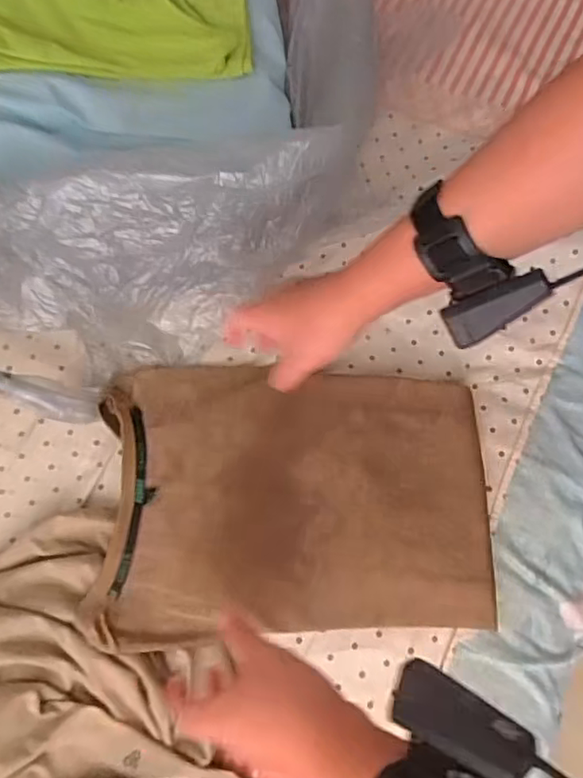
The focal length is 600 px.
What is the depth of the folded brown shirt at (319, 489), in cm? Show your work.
Opposite edges: (92, 597), (497, 594)
True size ≈ 39.0 cm
Apparent size = sqrt((497 - 92)^2 + (597 - 594)^2) = 405 px
Distance = focal length * true size / apparent size = 600 * 39.0 / 405 = 57.8 cm
